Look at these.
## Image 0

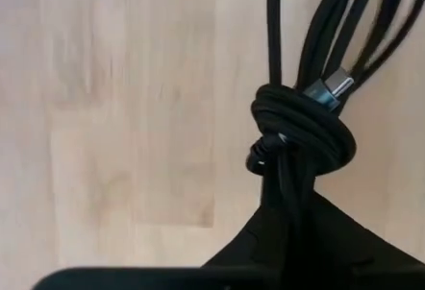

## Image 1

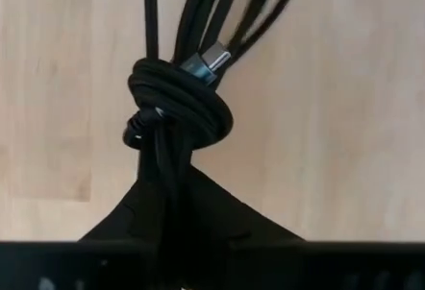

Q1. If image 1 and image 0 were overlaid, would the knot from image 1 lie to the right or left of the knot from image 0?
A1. left

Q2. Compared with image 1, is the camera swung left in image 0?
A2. yes

